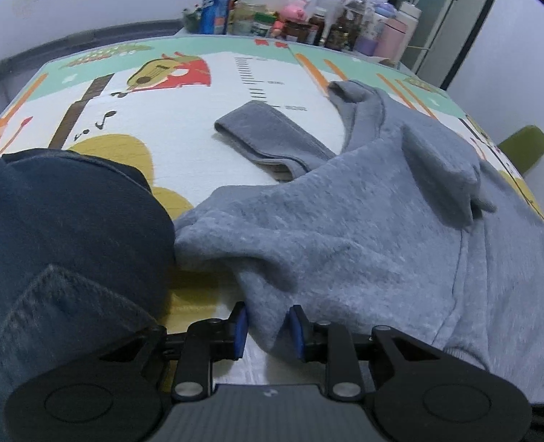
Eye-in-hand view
Q: Which is further into the scene, the printed play mat near (x=181, y=107) or the light grey fleece sweatshirt near (x=358, y=220)?
A: The printed play mat is further.
Q: Which one is more distant from the lens: the point at (x=197, y=102) or the point at (x=124, y=304)?
A: The point at (x=197, y=102), it's more distant.
Q: Need depth of the point at (x=218, y=24) from the camera.
A: Roughly 47.1cm.
